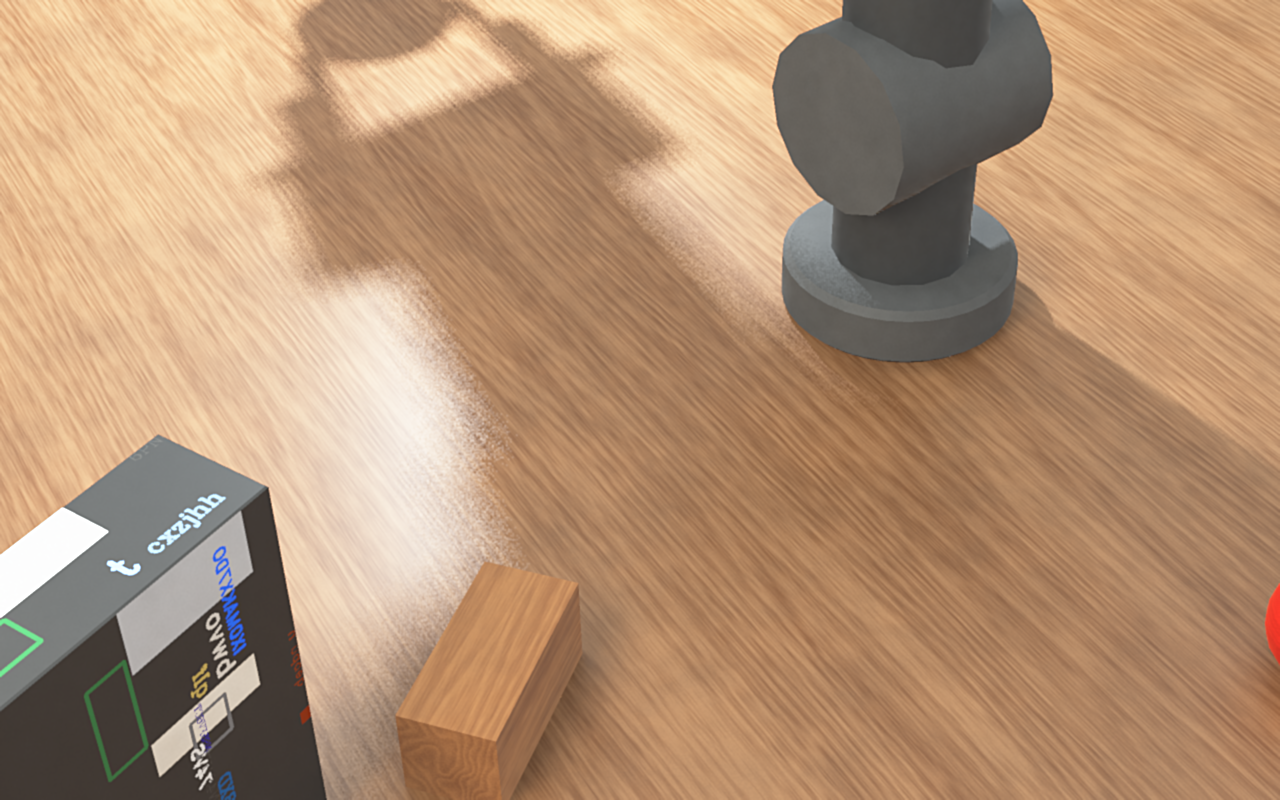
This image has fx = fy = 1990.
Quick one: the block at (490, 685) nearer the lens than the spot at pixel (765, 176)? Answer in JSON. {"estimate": true}
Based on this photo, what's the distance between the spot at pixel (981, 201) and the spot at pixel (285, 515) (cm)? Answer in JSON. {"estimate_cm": 47.3}
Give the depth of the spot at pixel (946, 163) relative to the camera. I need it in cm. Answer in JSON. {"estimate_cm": 102.2}
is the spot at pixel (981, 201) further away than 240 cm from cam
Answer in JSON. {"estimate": false}
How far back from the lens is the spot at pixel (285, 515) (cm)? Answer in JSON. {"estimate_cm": 100.3}
